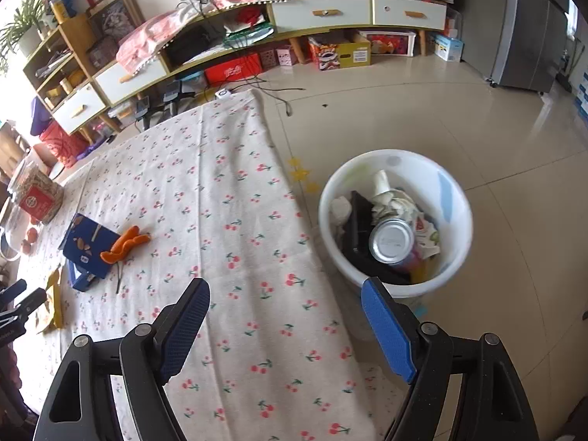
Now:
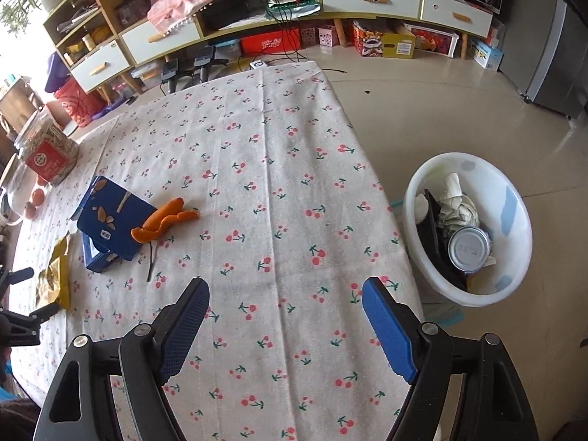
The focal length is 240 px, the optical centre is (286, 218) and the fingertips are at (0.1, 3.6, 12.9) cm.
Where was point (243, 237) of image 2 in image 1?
[180, 252]
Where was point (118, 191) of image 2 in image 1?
[92, 225]
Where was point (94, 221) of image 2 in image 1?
[75, 249]
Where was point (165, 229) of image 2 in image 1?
[127, 251]
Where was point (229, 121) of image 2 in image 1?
[174, 157]
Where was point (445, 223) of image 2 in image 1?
[379, 220]
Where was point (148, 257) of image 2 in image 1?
[117, 274]
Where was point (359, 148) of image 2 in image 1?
[276, 165]
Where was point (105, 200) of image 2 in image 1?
[83, 232]
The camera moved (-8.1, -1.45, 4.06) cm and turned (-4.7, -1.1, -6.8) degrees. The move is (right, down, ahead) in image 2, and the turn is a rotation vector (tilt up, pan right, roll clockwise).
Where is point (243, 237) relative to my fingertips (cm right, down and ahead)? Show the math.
Match in image 1: (180, 252)
Lens distortion: too large to triangulate
Estimated depth ~ 22.2 cm
Right of the camera = (x - centre x) * depth / focal length = (243 - 286) * 22.2 / 240 = -4.0 cm
Down from the camera = (y - centre y) * depth / focal length = (237 - 218) * 22.2 / 240 = 1.8 cm
Offset = (right, down, depth) - fingertips = (-4.0, 1.8, 22.2) - (0.1, 3.6, 12.9) = (-4.1, -1.8, 9.3) cm
Would closing now pinch that exact spot? no
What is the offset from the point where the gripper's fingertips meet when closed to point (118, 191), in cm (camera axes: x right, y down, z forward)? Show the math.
Match in image 1: (92, 225)
Lens distortion: too large to triangulate
Estimated depth ~ 23.0 cm
Right of the camera ~ -19.6 cm
Down from the camera ~ -3.1 cm
Offset = (right, down, depth) - fingertips = (-19.6, -3.1, 23.0) - (0.1, 3.6, 12.9) = (-19.7, -6.7, 10.1) cm
Would closing now pinch that exact spot? no
